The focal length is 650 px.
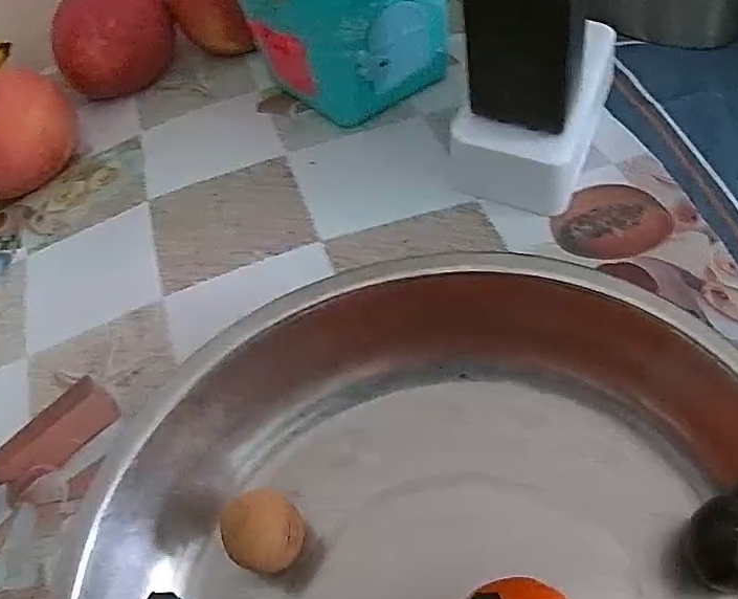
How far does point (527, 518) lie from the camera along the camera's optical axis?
18.5 centimetres

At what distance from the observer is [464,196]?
10.44 inches

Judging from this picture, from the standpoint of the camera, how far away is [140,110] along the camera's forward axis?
341mm

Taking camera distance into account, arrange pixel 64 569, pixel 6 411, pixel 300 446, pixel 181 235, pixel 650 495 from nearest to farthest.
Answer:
pixel 64 569
pixel 650 495
pixel 300 446
pixel 6 411
pixel 181 235

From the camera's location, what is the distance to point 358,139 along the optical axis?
0.29 metres

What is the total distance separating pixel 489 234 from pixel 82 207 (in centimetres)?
19.4

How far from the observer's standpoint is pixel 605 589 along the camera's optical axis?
0.554 ft

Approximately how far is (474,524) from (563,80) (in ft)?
0.51

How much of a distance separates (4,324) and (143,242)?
75mm

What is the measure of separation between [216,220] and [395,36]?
113mm

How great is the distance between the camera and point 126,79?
33.6 cm

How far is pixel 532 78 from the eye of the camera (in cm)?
21.8

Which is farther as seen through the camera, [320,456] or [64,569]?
[320,456]

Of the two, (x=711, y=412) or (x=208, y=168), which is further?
(x=208, y=168)

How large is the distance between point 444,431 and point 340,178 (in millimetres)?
127

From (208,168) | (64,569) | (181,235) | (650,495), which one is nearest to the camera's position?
(64,569)

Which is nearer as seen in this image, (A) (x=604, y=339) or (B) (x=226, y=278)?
(A) (x=604, y=339)

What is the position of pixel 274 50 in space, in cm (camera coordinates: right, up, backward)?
(-4.2, 12.0, -28.7)

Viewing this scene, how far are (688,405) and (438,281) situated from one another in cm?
8.8

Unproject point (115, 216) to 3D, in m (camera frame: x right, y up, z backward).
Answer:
(-0.118, 0.043, -0.287)

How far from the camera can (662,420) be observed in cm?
18.8

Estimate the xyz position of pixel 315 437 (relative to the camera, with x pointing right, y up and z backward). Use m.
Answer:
(-0.017, -0.045, -0.206)

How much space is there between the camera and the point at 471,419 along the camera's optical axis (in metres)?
0.20
